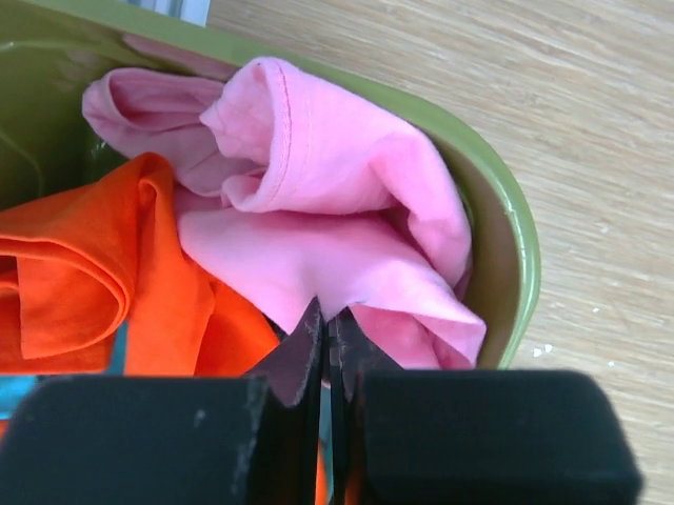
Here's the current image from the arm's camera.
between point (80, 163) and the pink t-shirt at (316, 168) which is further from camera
Point (80, 163) is deeper.

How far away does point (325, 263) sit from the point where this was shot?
I'd estimate 6.2 inches.

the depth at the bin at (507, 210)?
About 5.7 inches from the camera.

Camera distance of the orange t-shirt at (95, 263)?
Close to 7.1 inches.

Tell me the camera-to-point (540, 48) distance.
11.5 inches, roughly.

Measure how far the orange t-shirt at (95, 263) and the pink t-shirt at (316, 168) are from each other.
I get 4.5 inches.

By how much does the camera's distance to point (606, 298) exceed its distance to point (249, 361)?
Something like 4.0 inches.

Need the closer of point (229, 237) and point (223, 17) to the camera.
Closer: point (229, 237)

